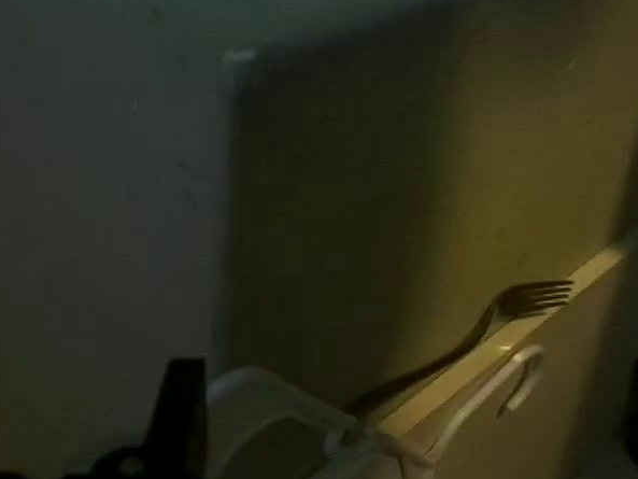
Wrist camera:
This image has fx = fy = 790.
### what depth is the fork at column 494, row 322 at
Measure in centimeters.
45.0 centimeters

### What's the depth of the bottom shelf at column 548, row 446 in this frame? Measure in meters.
0.689 meters

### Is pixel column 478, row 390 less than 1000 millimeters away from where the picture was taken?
yep

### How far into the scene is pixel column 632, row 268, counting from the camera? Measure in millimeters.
591 millimeters

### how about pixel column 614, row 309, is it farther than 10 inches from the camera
yep

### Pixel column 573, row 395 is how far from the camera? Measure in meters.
0.663 meters

